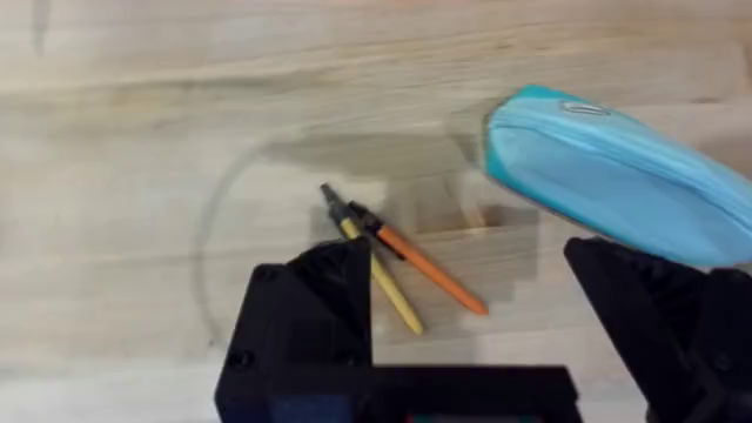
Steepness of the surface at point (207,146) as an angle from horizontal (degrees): 0 degrees
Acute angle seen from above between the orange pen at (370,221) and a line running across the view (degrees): 39 degrees
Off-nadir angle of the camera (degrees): 3 degrees
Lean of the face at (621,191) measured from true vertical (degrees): 22 degrees
